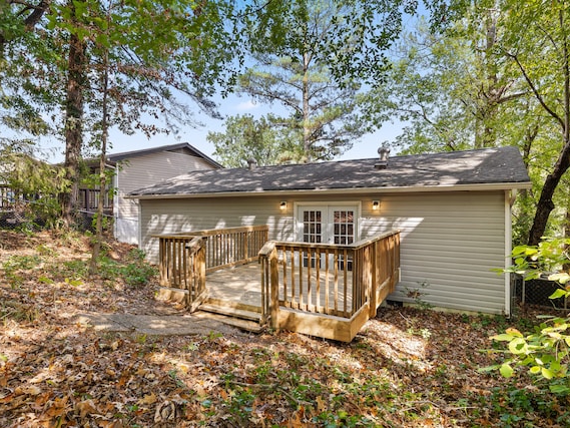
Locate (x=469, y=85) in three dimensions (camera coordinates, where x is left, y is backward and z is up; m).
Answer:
(-7.78, -12.33, 5.40)

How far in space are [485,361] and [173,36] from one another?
6574 mm

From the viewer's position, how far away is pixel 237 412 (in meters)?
2.48

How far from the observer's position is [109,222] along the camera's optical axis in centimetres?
1270

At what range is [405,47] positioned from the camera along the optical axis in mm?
14013

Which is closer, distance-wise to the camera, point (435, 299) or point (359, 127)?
point (435, 299)

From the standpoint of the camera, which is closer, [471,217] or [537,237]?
[471,217]

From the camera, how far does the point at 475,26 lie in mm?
7788

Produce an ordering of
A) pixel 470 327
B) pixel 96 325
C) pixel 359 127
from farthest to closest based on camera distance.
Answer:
1. pixel 359 127
2. pixel 470 327
3. pixel 96 325

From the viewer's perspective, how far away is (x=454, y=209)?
6.19 meters

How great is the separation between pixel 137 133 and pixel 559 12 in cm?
1099

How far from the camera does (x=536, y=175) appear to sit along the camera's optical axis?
12.0 meters

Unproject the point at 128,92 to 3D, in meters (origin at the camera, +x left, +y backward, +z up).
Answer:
(3.77, -7.41, 2.94)

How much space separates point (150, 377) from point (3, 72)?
942cm

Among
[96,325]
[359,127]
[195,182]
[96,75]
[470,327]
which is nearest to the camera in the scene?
[96,325]

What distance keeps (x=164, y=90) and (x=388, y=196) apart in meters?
8.34

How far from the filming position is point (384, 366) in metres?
4.04

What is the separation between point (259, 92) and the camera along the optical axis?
17.3m

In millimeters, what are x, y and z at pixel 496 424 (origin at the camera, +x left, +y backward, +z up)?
(-2033, -2804, -2018)

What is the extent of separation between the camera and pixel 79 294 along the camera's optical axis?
17.1 feet

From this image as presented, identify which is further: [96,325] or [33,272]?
[33,272]

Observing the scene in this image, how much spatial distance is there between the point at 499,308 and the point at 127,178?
1595 cm

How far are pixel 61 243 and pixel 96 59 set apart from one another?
567 cm
